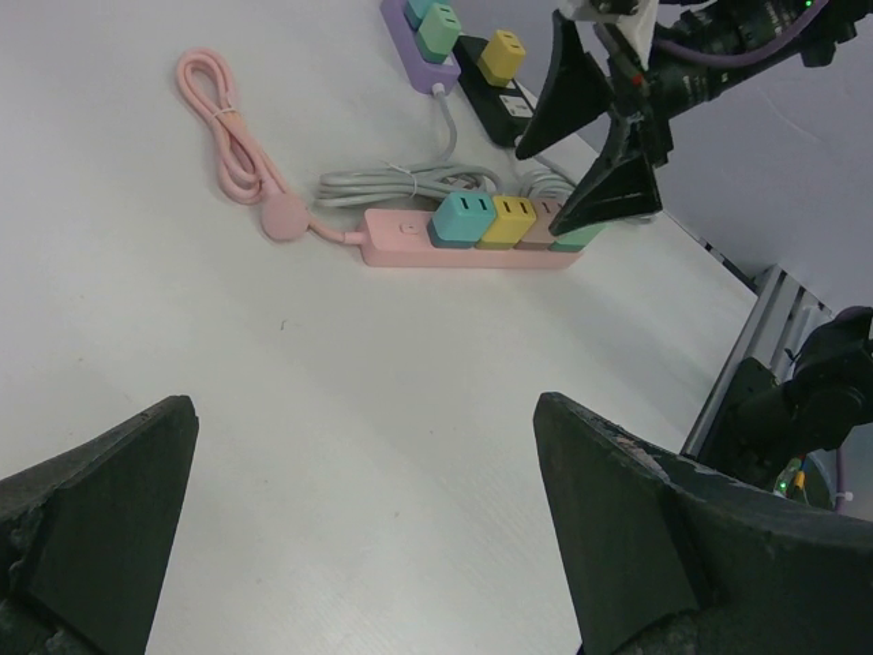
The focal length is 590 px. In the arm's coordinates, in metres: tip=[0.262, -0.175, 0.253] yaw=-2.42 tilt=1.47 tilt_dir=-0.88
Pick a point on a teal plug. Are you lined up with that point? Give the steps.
Teal plug: pixel (461, 221)
Where the gripper would land if lowered straight down: (238, 581)
Gap right in the picture ≈ 0.139 m
Gap up in the picture ≈ 0.270 m
Picture right, in the arm's axes = (cos(yaw), sin(yaw)) = (cos(-2.42), sin(-2.42)) = (-0.751, -0.661)
Picture up, in the arm's axes = (-sin(yaw), cos(yaw)) = (0.661, -0.751)
Move = gap right × picture right + gap up × picture up = 0.139 × (-0.751, -0.661) + 0.270 × (0.661, -0.751) = (0.074, -0.295) m
Goal = tip + move = (0.262, -0.175) + (0.074, -0.295) = (0.336, -0.470) m
Length of the move = √(0.074² + (-0.295)²) = 0.304 m
Lined up (within 0.02 m)? 0.304 ≥ 0.02, so no
